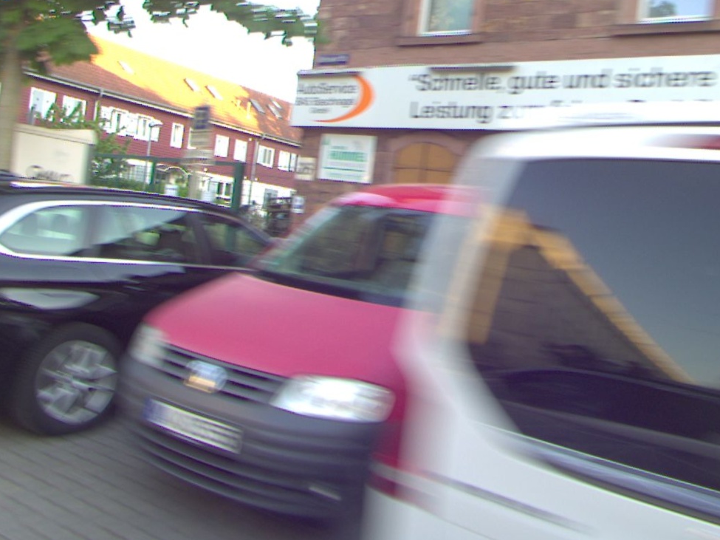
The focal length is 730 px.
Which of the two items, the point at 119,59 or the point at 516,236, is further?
the point at 119,59

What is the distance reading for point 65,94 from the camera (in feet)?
112

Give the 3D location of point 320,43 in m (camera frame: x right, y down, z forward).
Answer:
(-0.36, -2.07, 6.86)

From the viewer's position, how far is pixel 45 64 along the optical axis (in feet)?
24.3

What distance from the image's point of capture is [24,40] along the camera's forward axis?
6.99 m

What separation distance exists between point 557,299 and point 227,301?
2725 mm

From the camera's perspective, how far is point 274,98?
170ft

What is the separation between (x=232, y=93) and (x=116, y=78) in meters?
10.5

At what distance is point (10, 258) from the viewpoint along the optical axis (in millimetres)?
4295

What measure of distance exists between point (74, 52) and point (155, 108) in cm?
3258

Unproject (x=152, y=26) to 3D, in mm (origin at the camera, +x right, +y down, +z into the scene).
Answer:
(-2622, -2980, 9348)

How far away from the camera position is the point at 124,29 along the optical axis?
848cm

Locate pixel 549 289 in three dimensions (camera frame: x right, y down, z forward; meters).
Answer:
(0.45, 0.04, 1.68)

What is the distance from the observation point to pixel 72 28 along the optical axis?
699 cm

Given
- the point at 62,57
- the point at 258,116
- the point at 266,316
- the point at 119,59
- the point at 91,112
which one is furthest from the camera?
the point at 258,116

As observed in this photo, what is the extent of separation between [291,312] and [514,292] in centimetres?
220

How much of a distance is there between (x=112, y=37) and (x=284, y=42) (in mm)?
2592

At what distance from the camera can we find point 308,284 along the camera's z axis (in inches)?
181

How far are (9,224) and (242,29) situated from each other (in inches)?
129

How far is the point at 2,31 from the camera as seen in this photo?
718 centimetres

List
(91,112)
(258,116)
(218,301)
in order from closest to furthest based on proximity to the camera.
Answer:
(218,301)
(91,112)
(258,116)

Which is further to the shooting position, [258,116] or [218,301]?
[258,116]

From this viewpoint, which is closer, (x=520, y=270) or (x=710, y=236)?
(x=710, y=236)
